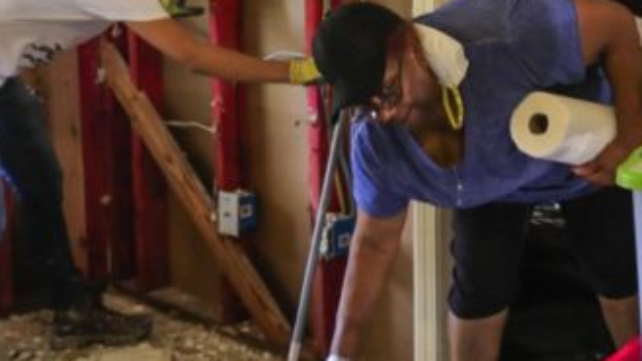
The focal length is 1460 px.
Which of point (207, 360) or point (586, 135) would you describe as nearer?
point (586, 135)

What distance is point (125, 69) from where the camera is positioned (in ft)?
14.1

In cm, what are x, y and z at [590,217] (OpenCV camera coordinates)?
(56, 8, 303)

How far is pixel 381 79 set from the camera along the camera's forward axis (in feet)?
8.55

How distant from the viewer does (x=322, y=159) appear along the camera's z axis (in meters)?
3.77

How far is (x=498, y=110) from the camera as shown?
9.05ft

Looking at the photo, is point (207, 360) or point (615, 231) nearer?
point (615, 231)

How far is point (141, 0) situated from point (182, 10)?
0.59 meters

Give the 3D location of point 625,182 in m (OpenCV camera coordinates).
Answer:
(0.47, 0.00, 2.24)

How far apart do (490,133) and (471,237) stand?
41 centimetres

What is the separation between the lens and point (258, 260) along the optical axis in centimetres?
417

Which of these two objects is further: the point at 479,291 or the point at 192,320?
the point at 192,320

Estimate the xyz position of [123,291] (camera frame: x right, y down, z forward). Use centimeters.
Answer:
(-61, 35, 457)

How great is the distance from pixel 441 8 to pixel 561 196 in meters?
0.46

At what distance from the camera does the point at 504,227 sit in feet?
10.2

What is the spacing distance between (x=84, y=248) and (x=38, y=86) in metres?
0.52

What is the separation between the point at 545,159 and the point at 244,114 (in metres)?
1.52

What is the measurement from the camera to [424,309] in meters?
3.41

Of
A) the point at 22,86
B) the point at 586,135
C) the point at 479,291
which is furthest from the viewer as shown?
the point at 22,86

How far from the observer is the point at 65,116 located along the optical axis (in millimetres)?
4487

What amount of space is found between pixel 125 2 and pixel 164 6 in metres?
0.42

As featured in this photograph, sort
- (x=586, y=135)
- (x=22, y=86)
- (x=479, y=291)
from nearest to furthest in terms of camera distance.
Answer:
1. (x=586, y=135)
2. (x=479, y=291)
3. (x=22, y=86)

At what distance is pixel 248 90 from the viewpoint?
4074 millimetres
